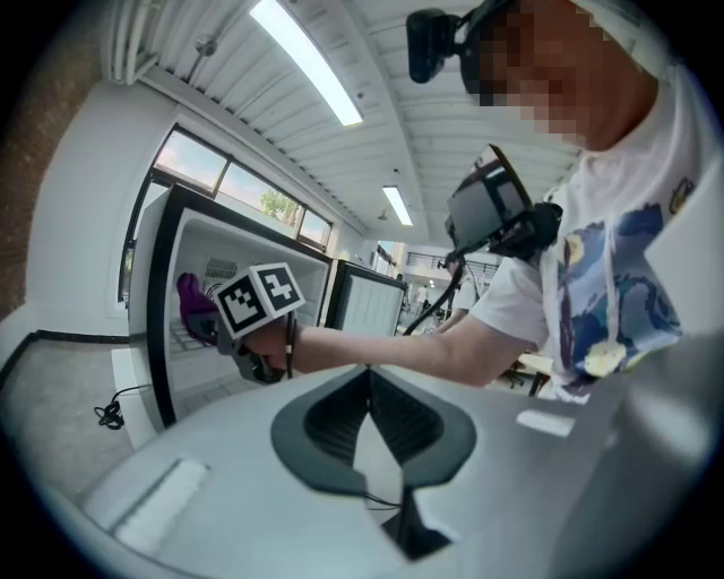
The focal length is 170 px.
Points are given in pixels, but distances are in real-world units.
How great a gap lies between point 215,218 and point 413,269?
166.89 inches

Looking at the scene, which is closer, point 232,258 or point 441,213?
point 232,258

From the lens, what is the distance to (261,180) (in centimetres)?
228.1

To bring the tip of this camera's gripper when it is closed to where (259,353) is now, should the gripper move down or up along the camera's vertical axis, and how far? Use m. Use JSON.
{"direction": "down", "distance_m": 0.039}

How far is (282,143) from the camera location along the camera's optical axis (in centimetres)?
179.4

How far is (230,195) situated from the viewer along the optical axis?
1.920 meters

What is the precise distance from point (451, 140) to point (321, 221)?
3022mm

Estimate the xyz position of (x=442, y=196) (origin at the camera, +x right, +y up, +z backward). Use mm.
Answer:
(1231, 1342, -2329)

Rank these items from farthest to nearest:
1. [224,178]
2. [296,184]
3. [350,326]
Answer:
[296,184], [224,178], [350,326]

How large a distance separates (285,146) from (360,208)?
6.476 feet

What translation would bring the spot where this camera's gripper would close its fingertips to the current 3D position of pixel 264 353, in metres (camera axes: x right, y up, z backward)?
(-0.136, -0.038, -0.082)

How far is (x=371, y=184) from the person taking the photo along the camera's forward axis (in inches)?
100.31

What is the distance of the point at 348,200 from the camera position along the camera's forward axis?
129.17 inches

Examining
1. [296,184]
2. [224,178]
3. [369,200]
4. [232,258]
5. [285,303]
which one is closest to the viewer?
[285,303]

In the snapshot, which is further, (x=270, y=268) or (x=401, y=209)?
(x=401, y=209)

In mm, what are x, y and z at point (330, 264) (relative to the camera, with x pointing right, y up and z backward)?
(-88, 51, -455)

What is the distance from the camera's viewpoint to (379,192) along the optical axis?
274.2cm

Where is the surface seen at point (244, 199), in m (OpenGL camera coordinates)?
(-1.815, 1.276, -2.146)

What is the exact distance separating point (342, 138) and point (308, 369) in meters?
2.333

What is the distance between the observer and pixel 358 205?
11.099ft

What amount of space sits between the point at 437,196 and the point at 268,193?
2767mm

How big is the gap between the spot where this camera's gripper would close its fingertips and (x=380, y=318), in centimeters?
51.9

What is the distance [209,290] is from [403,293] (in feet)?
2.165

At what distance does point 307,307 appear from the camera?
0.449 metres

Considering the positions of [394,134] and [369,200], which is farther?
[369,200]

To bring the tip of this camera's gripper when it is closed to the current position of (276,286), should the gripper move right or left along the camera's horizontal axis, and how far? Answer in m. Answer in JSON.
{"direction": "left", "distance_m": 0.111}

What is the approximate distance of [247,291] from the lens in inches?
6.47
